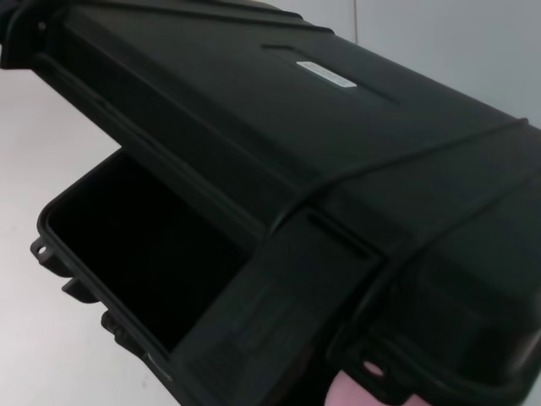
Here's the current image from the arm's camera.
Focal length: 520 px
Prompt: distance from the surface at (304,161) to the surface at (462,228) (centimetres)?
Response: about 4.2 centimetres

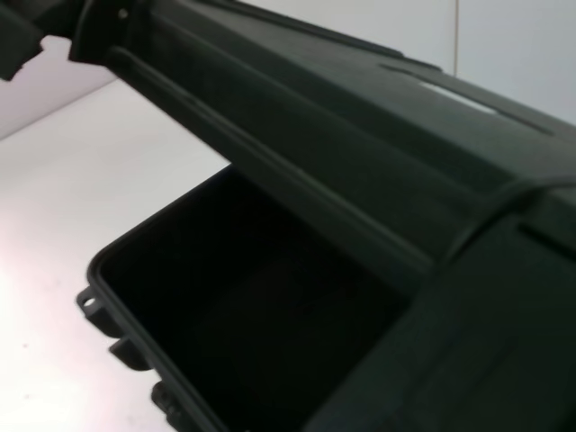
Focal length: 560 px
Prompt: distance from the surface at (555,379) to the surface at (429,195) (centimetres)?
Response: about 4.2 centimetres

